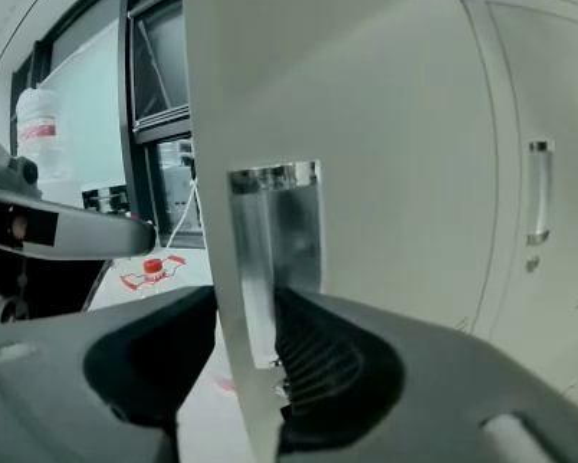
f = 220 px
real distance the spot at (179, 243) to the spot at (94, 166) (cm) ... 97.6
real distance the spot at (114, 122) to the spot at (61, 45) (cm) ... 156.2
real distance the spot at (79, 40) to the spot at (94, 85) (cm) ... 71.3
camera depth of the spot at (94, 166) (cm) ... 117.9
